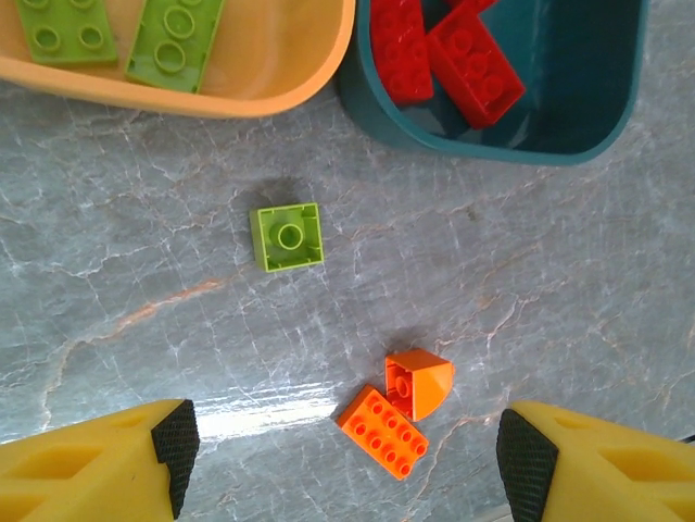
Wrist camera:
the light green square brick at 288,236 side relative to gripper (left/right) = left
sloped orange brick (x, y) = 420,382
orange plastic tub in frame = yes
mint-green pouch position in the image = no mint-green pouch visible
the flat orange rectangular brick at 383,433 along-axis offset from the jaw tips (mm) = 126
